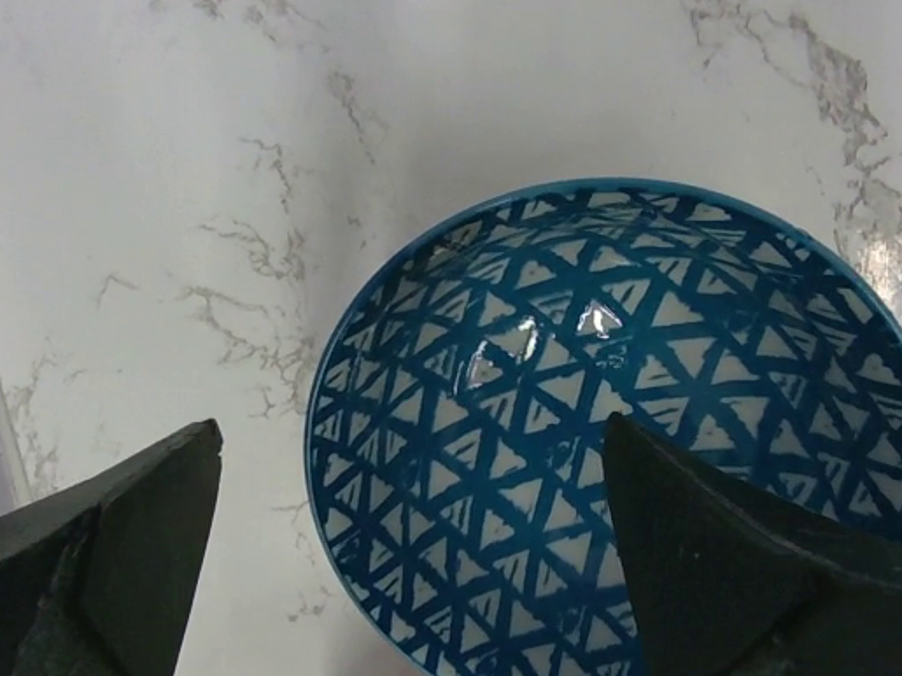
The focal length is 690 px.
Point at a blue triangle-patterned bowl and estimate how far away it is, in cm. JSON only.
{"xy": [570, 303], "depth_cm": 16.6}
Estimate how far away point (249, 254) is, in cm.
19.7
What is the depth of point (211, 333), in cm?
20.6
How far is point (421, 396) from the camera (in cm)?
17.2
